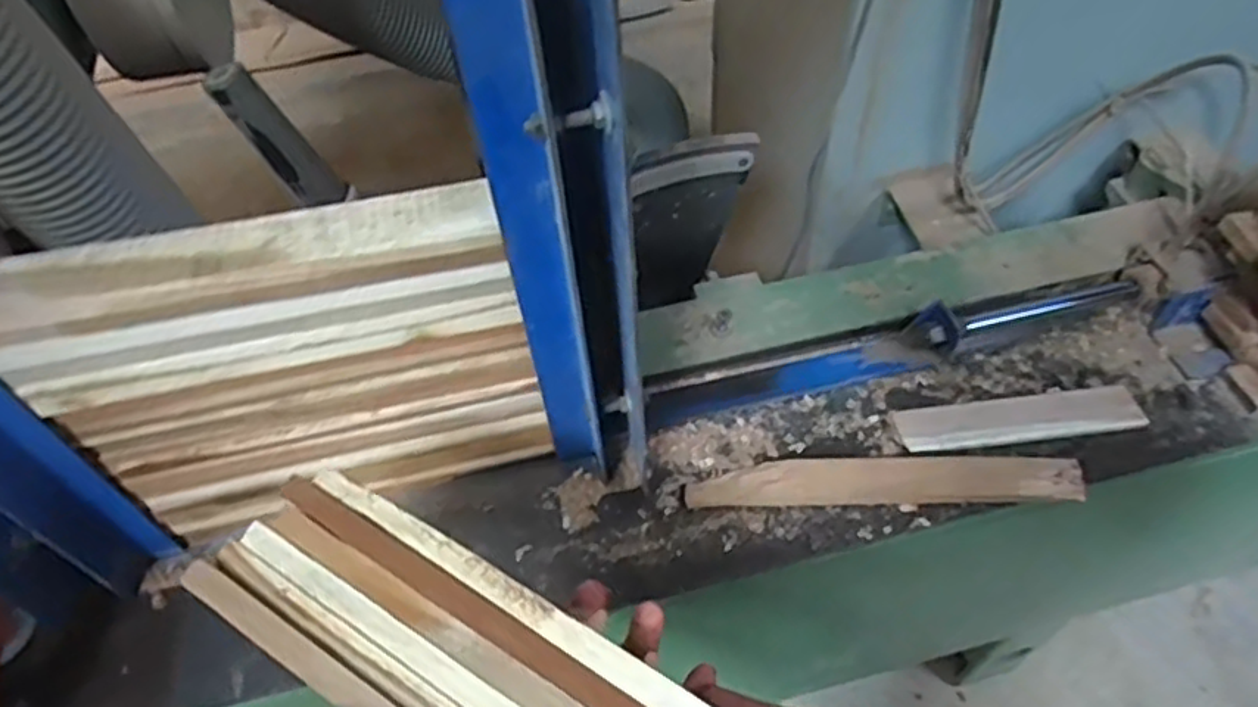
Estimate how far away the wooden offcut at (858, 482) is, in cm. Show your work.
Edge pixels: (683, 487), (1084, 479)
True size ≈ 35.4 cm
Size in the image = sqrt((1084 - 683)^2 + (487 - 479)^2) = 401 px
Focal length ≈ 830 px
Distance = focal length * true size / size in the image = 830 * 35.4 / 401 = 73.3 cm
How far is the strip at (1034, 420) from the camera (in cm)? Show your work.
Edge pixels: (895, 434), (1138, 405)
True size ≈ 22.5 cm
Size in the image = sqrt((1138 - 895)^2 + (434 - 405)^2) = 245 px
Distance = focal length * true size / size in the image = 830 * 22.5 / 245 = 76.2 cm
